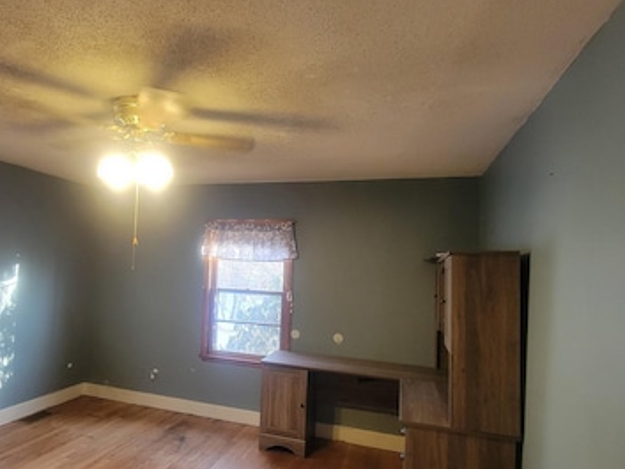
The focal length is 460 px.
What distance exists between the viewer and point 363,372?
12.1 ft

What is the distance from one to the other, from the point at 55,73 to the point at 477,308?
7.67 ft

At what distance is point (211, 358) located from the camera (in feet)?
14.9

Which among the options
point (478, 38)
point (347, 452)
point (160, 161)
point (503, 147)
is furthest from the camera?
point (347, 452)

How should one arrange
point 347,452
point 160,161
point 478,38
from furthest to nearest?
1. point 347,452
2. point 160,161
3. point 478,38

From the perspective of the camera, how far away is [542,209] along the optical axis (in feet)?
7.77

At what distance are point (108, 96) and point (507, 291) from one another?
221cm

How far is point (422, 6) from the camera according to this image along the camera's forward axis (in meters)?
1.57

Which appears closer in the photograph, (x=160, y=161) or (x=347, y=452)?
(x=160, y=161)

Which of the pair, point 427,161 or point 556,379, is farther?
point 427,161

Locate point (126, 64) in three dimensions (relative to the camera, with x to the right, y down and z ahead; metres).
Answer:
(-0.78, -0.71, 1.83)

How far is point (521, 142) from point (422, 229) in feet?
5.15

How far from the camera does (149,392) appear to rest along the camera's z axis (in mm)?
4652

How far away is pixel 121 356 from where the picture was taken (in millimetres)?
4745

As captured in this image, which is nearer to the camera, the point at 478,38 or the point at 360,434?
the point at 478,38

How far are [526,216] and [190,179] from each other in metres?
2.97

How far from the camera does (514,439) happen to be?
2.50 m

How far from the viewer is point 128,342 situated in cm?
475

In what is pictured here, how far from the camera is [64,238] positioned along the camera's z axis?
442 cm

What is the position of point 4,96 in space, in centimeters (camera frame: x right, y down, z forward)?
(-160, -72, 214)

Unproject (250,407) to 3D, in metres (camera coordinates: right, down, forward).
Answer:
(-0.64, 1.74, 4.42)

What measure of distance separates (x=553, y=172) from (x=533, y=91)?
0.38 metres

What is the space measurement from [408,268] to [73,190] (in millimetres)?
3486
